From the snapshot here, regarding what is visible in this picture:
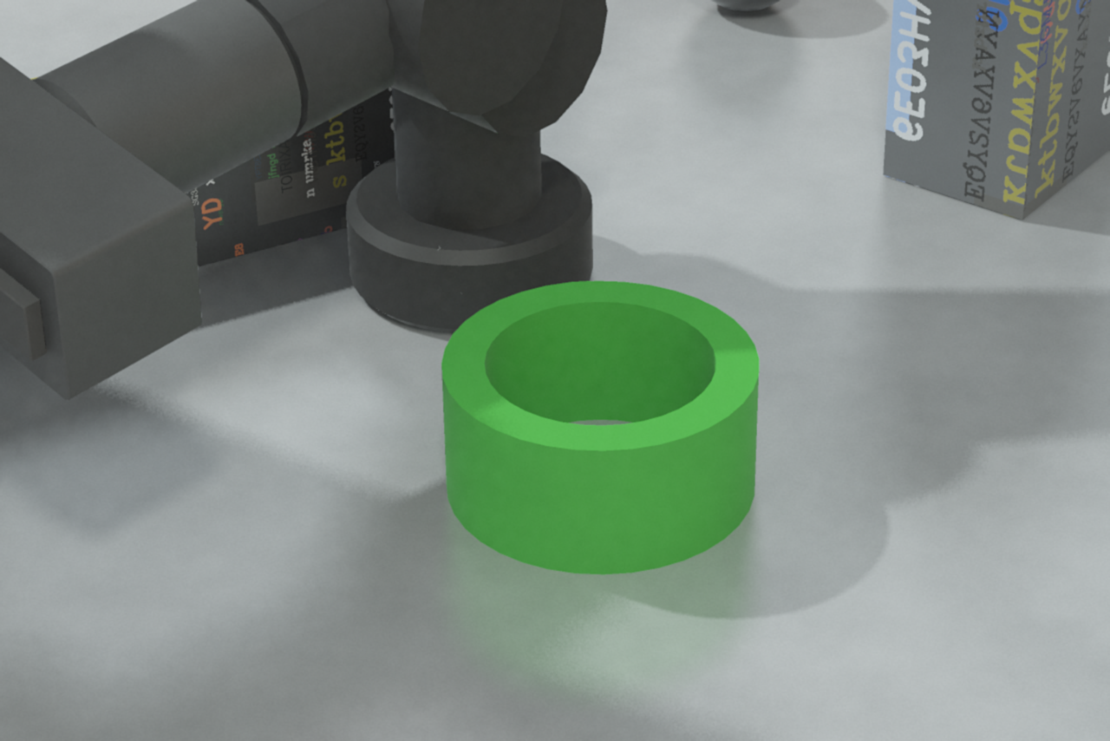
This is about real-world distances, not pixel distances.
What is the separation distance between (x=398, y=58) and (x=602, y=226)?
18.7 centimetres

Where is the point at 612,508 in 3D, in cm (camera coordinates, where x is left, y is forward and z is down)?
(-1.8, 84.5, 4.3)

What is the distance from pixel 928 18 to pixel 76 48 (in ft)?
1.28

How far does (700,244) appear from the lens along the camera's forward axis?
40.88 inches

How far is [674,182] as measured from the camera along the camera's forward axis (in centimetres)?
108.1

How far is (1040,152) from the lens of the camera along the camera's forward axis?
104.2 cm

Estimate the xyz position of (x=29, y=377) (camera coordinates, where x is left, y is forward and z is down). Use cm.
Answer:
(18.9, 96.3, 0.2)

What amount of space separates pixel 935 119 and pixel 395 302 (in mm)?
232

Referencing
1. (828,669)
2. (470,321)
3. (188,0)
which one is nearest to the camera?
(828,669)

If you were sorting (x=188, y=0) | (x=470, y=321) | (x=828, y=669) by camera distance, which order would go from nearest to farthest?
1. (x=828, y=669)
2. (x=470, y=321)
3. (x=188, y=0)

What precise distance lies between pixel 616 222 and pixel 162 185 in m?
0.30

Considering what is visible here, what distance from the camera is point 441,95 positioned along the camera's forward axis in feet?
2.92

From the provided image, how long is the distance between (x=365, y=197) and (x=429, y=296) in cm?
5.2

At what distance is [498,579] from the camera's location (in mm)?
857

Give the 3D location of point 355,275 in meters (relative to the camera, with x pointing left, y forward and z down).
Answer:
(0.074, 1.000, -0.035)

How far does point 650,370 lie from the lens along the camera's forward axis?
36.17 inches

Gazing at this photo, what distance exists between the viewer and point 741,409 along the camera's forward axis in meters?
0.85

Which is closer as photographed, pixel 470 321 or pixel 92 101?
pixel 92 101

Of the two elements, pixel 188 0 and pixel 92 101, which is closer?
pixel 92 101

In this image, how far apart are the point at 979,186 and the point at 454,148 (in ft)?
0.73

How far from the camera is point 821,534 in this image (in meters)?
0.88

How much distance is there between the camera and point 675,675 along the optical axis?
81.5cm
